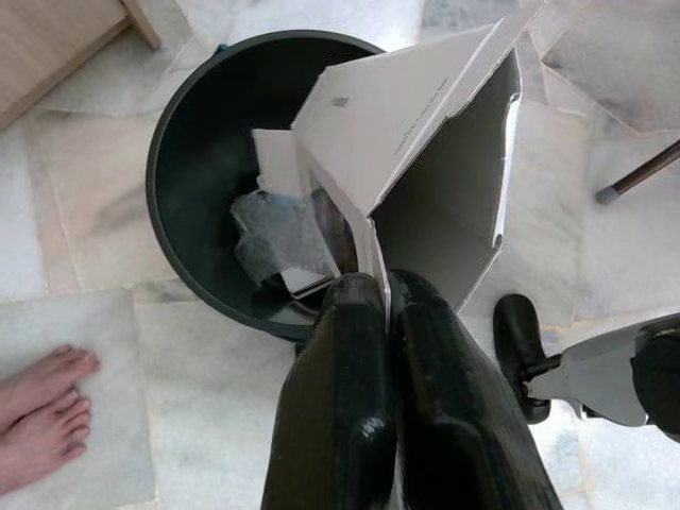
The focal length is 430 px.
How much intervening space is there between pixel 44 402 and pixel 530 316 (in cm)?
70.2

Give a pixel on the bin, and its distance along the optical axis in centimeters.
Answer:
[191, 128], 42.1 centimeters

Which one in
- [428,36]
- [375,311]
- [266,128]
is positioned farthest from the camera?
[428,36]

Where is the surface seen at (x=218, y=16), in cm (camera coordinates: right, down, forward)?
(-19.4, -37.4, 67.5)

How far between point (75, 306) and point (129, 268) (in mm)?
92

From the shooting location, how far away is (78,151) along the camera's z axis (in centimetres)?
64.9

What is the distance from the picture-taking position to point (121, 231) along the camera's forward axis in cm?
64.5

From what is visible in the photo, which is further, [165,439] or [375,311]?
[165,439]

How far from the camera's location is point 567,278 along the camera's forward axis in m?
0.686

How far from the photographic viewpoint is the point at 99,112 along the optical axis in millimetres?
654

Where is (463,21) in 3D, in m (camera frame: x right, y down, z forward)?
(0.200, -0.384, 0.708)

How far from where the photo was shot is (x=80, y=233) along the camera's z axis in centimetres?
64.1

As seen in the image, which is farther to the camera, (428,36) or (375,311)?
(428,36)

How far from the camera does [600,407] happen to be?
1.489ft

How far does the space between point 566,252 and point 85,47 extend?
0.779 meters

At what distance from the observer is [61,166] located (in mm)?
646

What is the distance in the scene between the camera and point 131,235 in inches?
25.41

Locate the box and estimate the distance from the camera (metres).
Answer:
(426,138), 0.095 metres

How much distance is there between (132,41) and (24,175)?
259 millimetres
